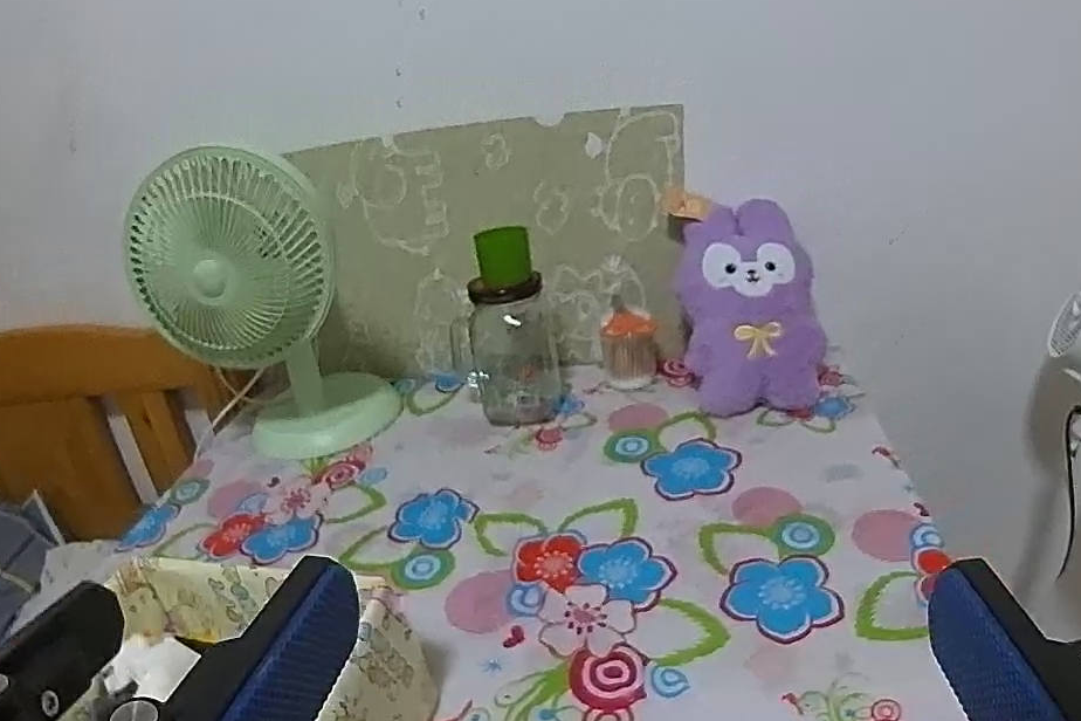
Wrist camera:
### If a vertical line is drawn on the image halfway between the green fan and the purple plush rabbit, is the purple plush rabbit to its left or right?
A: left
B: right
B

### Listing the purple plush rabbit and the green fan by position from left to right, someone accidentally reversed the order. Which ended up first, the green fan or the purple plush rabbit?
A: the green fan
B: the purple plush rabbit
B

